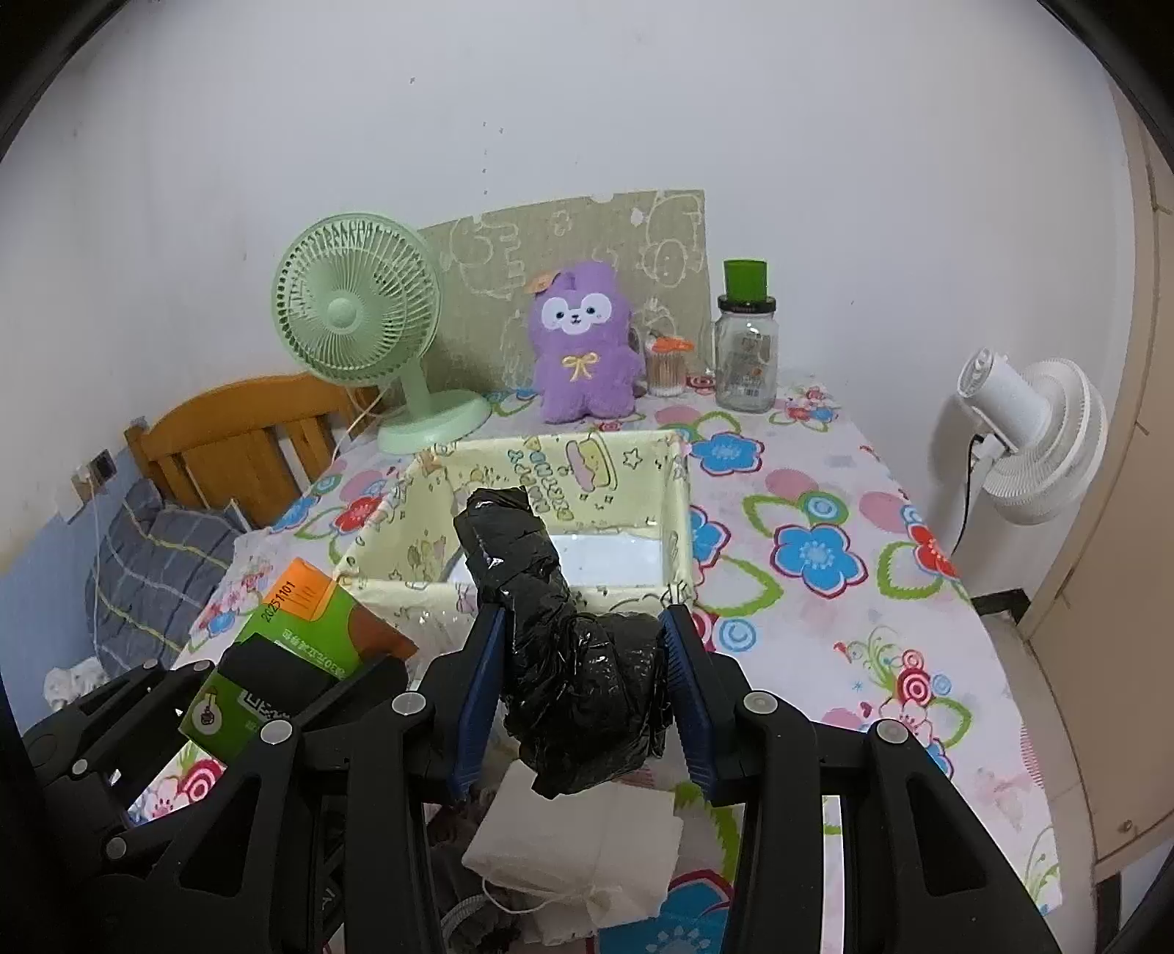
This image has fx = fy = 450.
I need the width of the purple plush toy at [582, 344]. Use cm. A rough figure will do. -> 12 centimetres
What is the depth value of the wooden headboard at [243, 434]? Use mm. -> 759 millimetres
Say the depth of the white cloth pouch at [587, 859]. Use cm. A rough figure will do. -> 15 centimetres
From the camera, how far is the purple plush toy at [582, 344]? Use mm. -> 530 millimetres
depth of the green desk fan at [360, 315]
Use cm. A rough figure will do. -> 42 centimetres
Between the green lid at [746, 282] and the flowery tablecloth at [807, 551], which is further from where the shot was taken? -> the green lid
